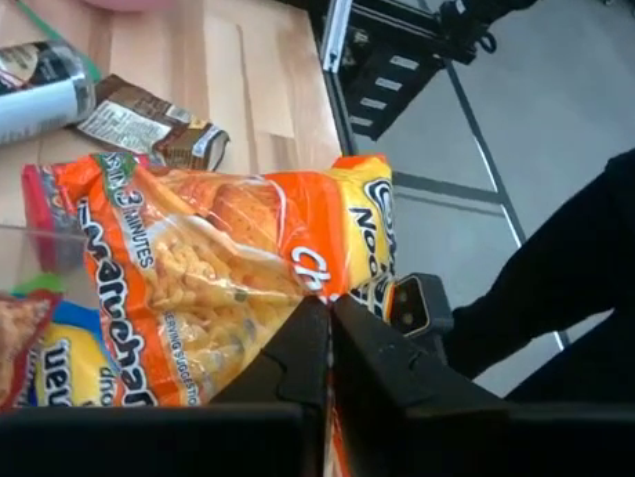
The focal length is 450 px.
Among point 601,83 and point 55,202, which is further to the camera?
point 601,83

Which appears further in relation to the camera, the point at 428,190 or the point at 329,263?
the point at 428,190

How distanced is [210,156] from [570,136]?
2686mm

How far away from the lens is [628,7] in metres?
4.143

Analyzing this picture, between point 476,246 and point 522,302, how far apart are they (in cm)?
81.3

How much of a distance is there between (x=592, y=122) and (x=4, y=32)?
313.4 cm

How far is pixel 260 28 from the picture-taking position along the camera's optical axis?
1.692ft

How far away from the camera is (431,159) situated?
1.844 metres

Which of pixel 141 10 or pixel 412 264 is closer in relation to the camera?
pixel 141 10

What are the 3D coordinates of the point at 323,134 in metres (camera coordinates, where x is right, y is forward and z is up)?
(0.005, 0.474, 0.109)

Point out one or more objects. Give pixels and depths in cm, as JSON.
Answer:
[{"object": "orange noodle packet", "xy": [204, 284], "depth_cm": 11.4}]

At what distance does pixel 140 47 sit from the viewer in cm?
41.3

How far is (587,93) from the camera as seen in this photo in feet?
9.730

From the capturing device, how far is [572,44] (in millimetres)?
3321

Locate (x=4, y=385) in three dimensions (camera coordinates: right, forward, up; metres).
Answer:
(-0.132, 0.179, -0.062)

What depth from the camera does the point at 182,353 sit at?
11.1 cm

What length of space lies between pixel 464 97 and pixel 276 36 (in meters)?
1.923

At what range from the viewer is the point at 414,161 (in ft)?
5.849
